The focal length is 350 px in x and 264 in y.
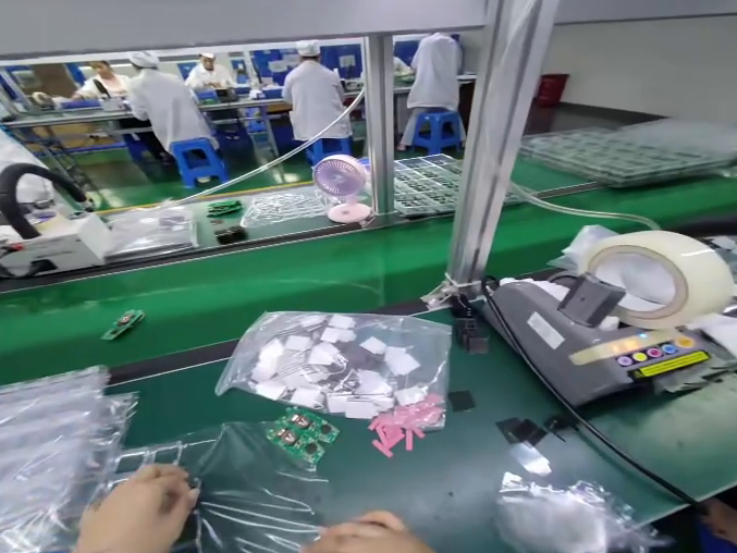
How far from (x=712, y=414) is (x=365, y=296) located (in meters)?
0.772

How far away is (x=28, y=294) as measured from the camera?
2.268 feet

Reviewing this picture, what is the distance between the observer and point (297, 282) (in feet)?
3.223

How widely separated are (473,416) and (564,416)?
104 mm

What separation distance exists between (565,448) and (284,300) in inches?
32.63

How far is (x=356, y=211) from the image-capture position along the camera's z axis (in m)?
0.824

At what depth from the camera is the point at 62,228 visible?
0.681 meters

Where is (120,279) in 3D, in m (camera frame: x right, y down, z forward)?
(-0.614, 0.009, 0.854)

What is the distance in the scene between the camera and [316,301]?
3.461ft

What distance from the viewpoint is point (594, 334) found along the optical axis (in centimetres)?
35.0

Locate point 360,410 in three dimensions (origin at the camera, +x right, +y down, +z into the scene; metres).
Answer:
(-0.010, 0.209, 0.410)

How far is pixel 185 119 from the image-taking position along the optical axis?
2.935 metres

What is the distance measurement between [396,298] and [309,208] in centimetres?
43.5

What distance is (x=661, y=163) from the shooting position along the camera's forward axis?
3.285 ft

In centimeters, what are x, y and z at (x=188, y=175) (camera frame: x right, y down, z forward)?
(-168.0, -126.8, 319.9)

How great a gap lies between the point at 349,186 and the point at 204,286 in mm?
530

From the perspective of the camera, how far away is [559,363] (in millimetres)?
391

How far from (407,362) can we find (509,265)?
58.2 centimetres
